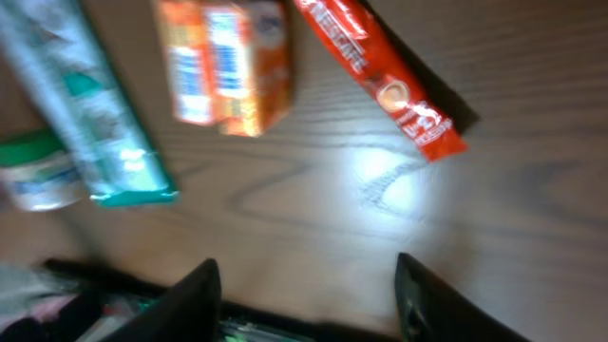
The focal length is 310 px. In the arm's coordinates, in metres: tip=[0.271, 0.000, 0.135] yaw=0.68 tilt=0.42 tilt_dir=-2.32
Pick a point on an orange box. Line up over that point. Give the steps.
Orange box: pixel (245, 23)
Going straight down, the gripper lands at: (386, 131)
Error right in the image ~ -0.073 m
Error up in the image ~ 0.068 m
Image right, in the arm's axes = (cos(yaw), sin(yaw)) = (cos(0.68), sin(0.68)) = (0.778, 0.629)
Image up, in the arm's axes = (-sin(yaw), cos(yaw)) = (-0.629, 0.778)
Move = error right * image right + error up * image up = -0.073 * (0.778, 0.629) + 0.068 * (-0.629, 0.778) = (-0.100, 0.007) m
Goal = tip + move = (0.271, 0.000) + (-0.100, 0.007) = (0.171, 0.007) m
Distance to move = sqrt((-0.100)**2 + 0.007**2) = 0.100 m
Already lined up (within 0.02 m)? 0.100 >= 0.02, so no
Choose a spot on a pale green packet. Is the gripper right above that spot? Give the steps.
Pale green packet: pixel (58, 60)
Going straight down, the gripper lands at: (386, 131)
Error right in the image ~ -0.318 m
Error up in the image ~ 0.031 m
Image right, in the arm's axes = (cos(yaw), sin(yaw)) = (cos(0.68), sin(0.68)) = (0.778, 0.629)
Image up, in the arm's axes = (-sin(yaw), cos(yaw)) = (-0.629, 0.778)
Move = error right * image right + error up * image up = -0.318 * (0.778, 0.629) + 0.031 * (-0.629, 0.778) = (-0.267, -0.176) m
Goal = tip + move = (0.271, 0.000) + (-0.267, -0.176) = (0.004, -0.176) m
Distance to move = sqrt((-0.267)**2 + (-0.176)**2) = 0.320 m
Lined up (within 0.02 m)? 0.320 >= 0.02, so no
